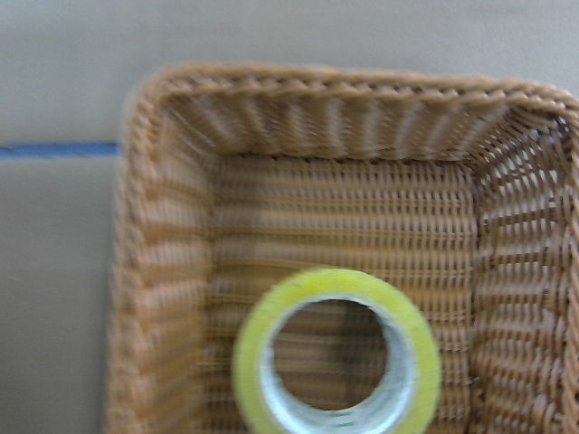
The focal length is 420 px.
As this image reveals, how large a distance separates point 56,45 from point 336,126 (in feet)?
0.66

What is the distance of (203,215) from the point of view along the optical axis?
26.8 cm

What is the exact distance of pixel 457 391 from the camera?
0.866 ft

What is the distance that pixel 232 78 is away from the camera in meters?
0.21

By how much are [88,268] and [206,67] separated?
15.4 cm

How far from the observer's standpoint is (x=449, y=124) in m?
0.24

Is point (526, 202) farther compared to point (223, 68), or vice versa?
point (526, 202)

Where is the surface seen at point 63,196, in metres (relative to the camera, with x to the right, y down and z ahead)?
(-0.150, -0.015, 0.279)

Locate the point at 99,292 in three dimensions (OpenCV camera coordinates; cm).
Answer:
(-12.4, 4.8, 27.6)

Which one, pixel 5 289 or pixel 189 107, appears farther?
pixel 5 289

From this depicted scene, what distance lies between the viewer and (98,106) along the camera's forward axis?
0.28 meters

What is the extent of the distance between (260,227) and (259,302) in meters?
0.05

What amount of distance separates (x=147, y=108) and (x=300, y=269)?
131mm

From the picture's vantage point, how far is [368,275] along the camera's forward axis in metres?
0.25

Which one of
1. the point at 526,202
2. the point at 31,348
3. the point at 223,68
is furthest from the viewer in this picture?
the point at 31,348

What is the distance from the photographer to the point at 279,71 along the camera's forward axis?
0.21m

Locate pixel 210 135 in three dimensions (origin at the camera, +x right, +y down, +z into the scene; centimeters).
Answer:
(-4.8, -5.0, 25.2)

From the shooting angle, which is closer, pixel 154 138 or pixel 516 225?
pixel 154 138

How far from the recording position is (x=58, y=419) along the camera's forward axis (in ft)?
0.89

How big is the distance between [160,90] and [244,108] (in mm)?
44

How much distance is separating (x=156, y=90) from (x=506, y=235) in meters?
0.22

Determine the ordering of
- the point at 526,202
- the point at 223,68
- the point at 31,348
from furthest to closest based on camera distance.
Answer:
the point at 31,348
the point at 526,202
the point at 223,68

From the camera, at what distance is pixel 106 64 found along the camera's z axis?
11.18 inches
